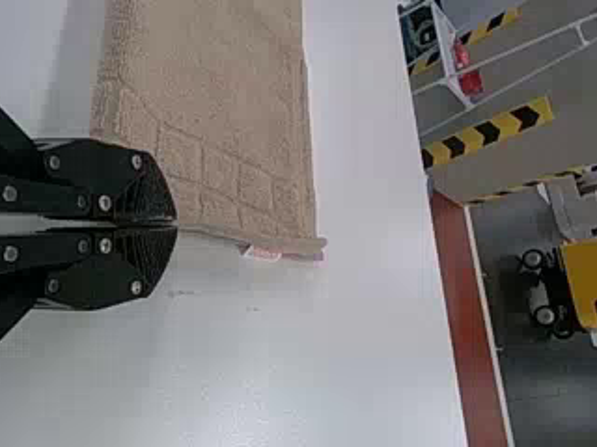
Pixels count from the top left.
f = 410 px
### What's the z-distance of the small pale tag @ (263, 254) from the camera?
About 0.266 m.

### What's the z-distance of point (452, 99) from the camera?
About 2.227 m.

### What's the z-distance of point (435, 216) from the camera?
About 2.550 m.

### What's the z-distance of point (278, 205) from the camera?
About 0.283 m.

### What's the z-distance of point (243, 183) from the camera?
About 0.264 m.

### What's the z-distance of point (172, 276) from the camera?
About 0.221 m.

